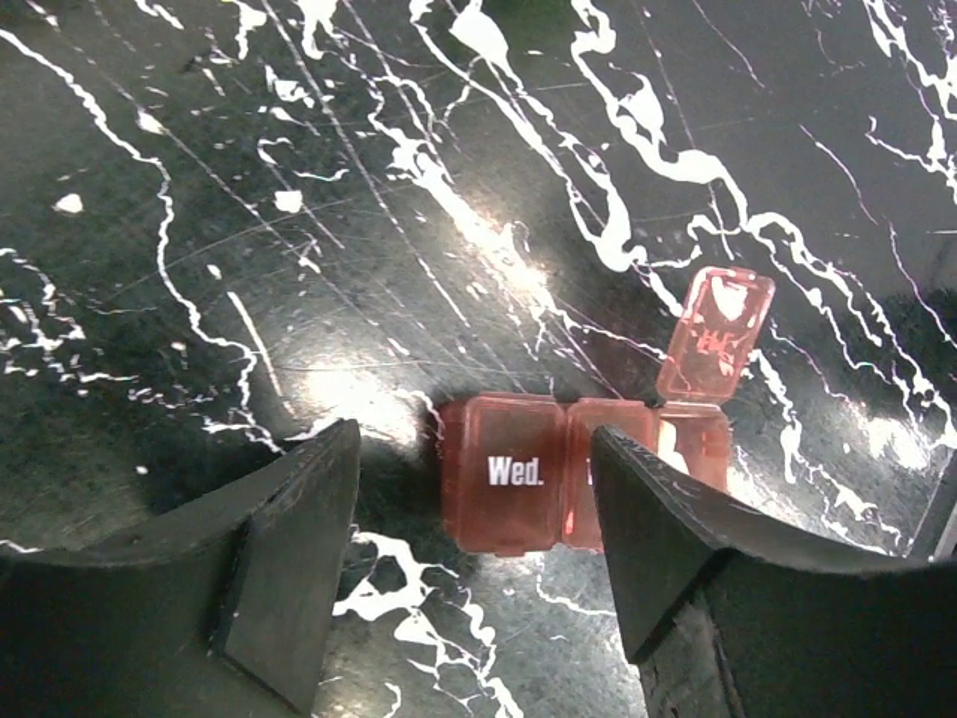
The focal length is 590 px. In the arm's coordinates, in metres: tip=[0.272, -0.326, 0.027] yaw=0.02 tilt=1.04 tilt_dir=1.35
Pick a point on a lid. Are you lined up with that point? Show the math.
Lid: pixel (728, 299)
Spot straight below the gripper: (473, 439)
Gap right in the picture ≈ 0.067 m
Gap up in the picture ≈ 0.039 m
Picture right, in the arm's axes = (cos(yaw), sin(yaw)) = (cos(0.02), sin(0.02)) = (1.000, 0.020)
Picture up, in the arm's axes = (-sin(yaw), cos(yaw)) = (-0.020, 1.000)
Move = gap right * picture right + gap up * picture up = 0.067 * (1.000, 0.020) + 0.039 * (-0.020, 1.000) = (0.066, 0.040) m
Target = tip + move = (0.272, -0.326) + (0.066, 0.040) = (0.338, -0.286) m
Distance to move = sqrt(0.066^2 + 0.040^2) = 0.077 m
Lined up (within 0.02 m)? 0.077 >= 0.02, so no
